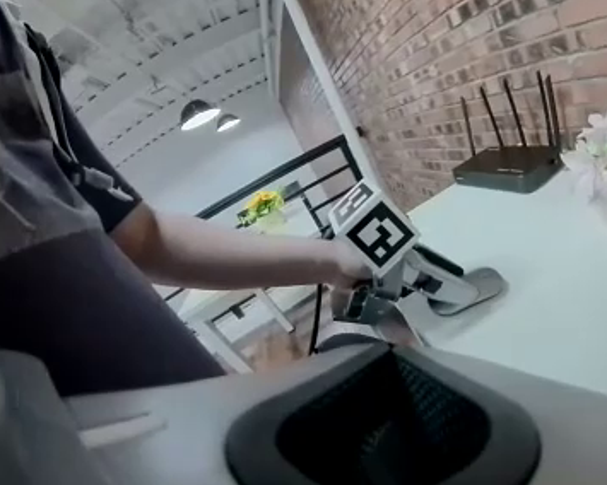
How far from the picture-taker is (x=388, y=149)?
159.0 cm

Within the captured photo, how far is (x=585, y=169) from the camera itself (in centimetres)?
19.1

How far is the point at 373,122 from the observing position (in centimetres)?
159.3

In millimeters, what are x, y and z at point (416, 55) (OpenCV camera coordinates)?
(400, -754, 807)

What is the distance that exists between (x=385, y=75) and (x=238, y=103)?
3684 millimetres

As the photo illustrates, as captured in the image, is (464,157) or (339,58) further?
(339,58)

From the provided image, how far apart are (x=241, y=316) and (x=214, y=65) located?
12.514ft

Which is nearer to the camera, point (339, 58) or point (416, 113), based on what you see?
point (416, 113)

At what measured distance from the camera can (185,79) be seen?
385.7cm

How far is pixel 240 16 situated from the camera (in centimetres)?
279.9

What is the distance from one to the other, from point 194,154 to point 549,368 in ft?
16.408

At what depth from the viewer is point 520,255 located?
29.6 centimetres

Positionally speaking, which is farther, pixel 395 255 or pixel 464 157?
pixel 464 157

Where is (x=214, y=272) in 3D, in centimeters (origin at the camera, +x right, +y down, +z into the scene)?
(-10.5, 3.5, 31.7)

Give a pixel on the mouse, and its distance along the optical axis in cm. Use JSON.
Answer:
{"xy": [479, 287], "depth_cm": 27.9}

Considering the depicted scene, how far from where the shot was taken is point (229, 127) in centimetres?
426.9

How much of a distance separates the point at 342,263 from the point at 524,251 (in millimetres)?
282

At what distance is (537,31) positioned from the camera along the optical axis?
31.5 centimetres
